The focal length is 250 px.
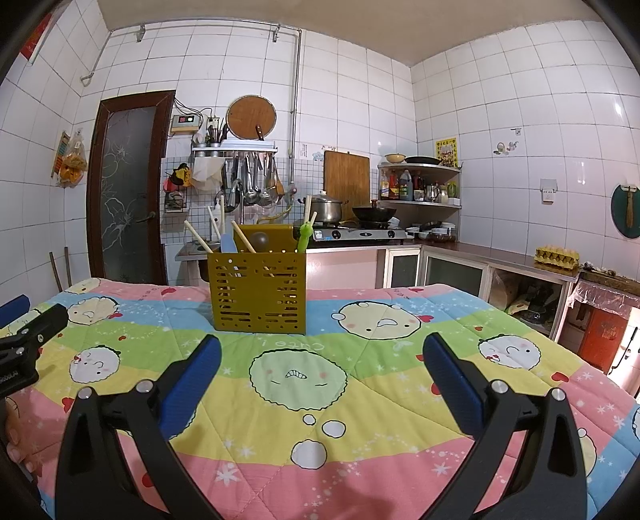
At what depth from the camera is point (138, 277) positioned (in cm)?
141.6

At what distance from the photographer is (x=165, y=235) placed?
4.736ft

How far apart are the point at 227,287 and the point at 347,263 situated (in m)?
1.151

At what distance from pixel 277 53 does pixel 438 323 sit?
2.201 m

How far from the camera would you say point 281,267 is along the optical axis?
35.7cm

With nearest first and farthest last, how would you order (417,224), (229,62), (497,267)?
(497,267) < (229,62) < (417,224)

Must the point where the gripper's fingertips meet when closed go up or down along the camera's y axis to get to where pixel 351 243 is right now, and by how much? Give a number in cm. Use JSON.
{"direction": "up", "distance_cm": 15.1}

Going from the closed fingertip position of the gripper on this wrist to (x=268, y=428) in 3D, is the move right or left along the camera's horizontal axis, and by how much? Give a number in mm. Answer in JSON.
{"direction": "left", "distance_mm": 48}

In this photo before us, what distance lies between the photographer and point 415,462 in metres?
0.137

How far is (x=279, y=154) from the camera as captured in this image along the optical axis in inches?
65.83

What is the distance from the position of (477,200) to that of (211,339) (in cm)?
216.9

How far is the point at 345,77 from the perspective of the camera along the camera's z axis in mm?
1758

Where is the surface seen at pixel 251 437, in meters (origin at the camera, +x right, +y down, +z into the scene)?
(-0.060, 0.152, 0.169)

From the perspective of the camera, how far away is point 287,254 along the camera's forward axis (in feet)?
1.167

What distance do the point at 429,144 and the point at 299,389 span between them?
8.220ft

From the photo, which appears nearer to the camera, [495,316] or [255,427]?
[255,427]

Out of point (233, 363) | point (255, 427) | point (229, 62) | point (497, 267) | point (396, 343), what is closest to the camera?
point (255, 427)

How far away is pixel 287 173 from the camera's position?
1.713m

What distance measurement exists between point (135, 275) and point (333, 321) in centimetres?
167.8

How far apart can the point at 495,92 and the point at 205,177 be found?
233.3 cm

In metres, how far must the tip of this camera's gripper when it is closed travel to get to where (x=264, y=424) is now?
0.136

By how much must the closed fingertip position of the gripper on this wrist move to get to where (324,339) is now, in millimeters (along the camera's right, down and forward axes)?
(4, 78, 226)

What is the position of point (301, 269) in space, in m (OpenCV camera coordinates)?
(-0.029, 0.009, 0.361)

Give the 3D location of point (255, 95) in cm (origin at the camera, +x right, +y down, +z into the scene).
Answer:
(-48.8, -124.0, 147.7)

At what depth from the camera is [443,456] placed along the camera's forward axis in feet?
0.447

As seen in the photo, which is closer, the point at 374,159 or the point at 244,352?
the point at 244,352

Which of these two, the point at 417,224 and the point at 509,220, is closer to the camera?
the point at 509,220
